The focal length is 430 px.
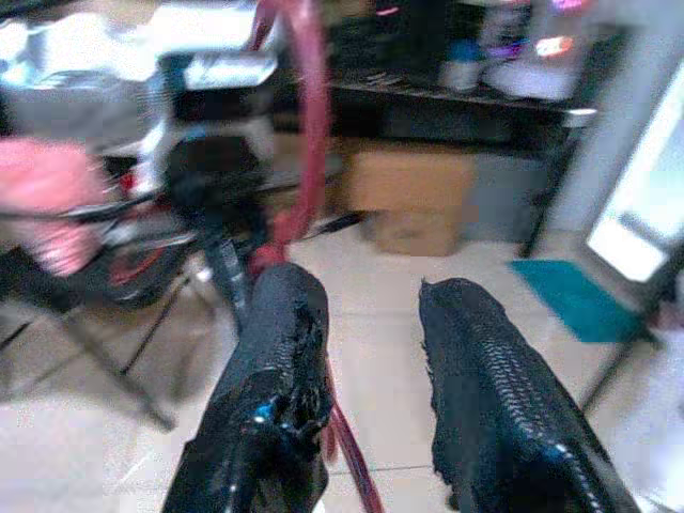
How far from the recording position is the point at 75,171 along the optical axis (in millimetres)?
852

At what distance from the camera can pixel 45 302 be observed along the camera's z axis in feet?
2.84

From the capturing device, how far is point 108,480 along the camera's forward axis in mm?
900

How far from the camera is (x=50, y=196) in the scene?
2.693 ft

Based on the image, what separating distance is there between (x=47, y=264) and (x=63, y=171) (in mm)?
196

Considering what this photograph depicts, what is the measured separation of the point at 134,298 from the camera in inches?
34.25

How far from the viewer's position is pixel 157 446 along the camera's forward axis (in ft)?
3.12

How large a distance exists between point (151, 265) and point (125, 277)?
55 mm

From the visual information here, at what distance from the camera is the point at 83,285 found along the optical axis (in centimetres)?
86.6

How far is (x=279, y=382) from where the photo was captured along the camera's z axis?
0.06 meters

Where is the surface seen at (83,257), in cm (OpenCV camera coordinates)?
(-53.6, 1.4, 89.3)

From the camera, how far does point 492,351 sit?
0.07 meters

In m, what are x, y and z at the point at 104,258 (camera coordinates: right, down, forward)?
(-0.510, 0.016, 0.923)

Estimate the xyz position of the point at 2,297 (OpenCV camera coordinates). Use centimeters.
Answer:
(-70.9, 9.8, 89.9)
